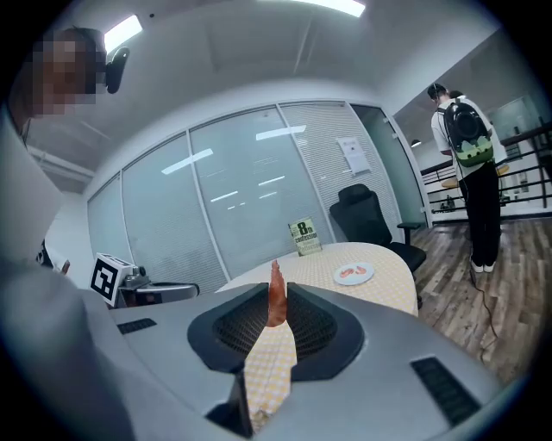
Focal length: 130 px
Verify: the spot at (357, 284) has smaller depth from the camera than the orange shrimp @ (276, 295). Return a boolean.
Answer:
false
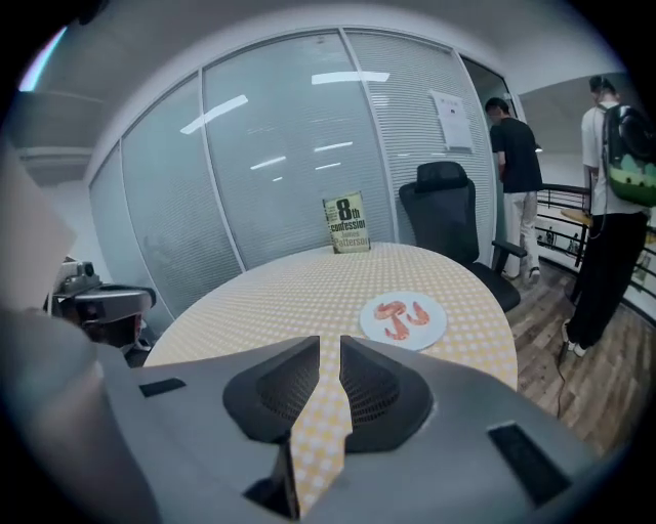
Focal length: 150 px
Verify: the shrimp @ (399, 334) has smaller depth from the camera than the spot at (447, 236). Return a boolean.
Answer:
true
